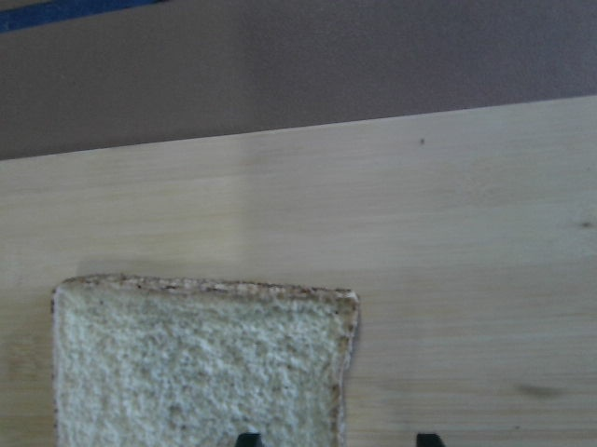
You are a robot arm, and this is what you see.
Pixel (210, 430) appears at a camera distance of 0.15 m.
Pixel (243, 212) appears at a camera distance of 0.16 m.
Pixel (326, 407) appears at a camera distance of 0.15 m.
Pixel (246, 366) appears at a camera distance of 0.15 m.
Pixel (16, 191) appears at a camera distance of 0.18 m.
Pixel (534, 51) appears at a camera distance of 0.16 m.
